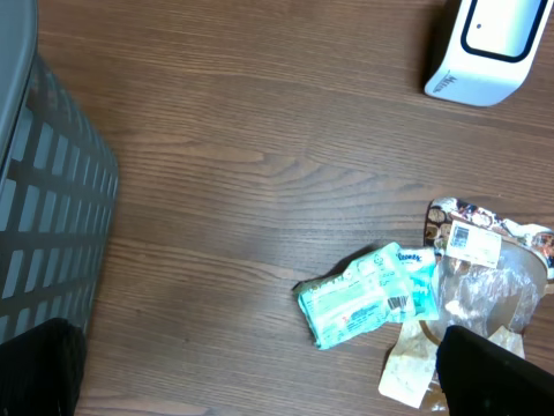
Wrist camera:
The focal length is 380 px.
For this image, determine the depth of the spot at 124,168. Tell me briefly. From the viewpoint of this photo, the spot at 124,168 is 41.1 cm away.
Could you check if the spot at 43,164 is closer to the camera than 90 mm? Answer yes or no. No.
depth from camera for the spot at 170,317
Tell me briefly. Along the camera's viewing axis, the spot at 170,317 is 40.0 cm out.
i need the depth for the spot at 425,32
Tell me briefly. The spot at 425,32 is at a depth of 45.9 cm.
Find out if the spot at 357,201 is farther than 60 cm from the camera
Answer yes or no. No.
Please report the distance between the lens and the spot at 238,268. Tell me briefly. The distance from the camera to the spot at 238,268 is 41.2 cm.
